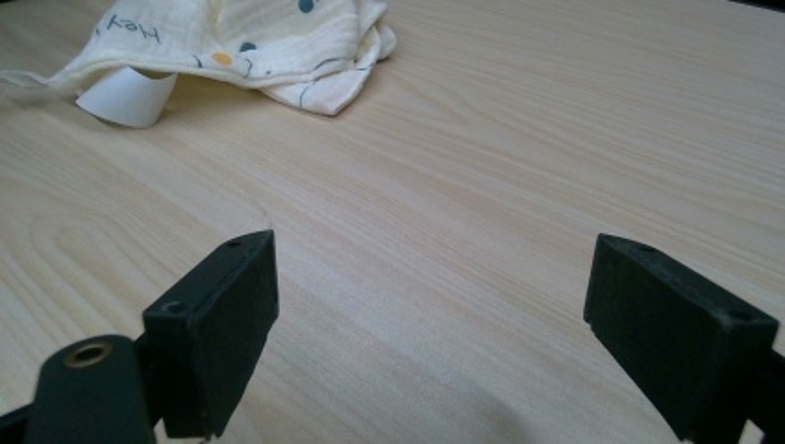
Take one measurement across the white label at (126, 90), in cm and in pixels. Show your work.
Real span: about 2.7 cm
Edge pixels: (122, 124), (129, 69)
Span in the image = sqrt((129 - 122)^2 + (124 - 69)^2) = 55 px
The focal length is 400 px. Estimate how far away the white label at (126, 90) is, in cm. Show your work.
Depth = focal length * real span / span in the image = 400 * 2.7 / 55 = 19.6 cm
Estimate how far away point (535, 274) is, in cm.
15.6
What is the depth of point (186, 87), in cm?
22.9
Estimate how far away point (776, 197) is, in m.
0.20
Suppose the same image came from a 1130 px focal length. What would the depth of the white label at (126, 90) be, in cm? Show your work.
Depth = focal length * real span / span in the image = 1130 * 2.7 / 55 = 55.5 cm
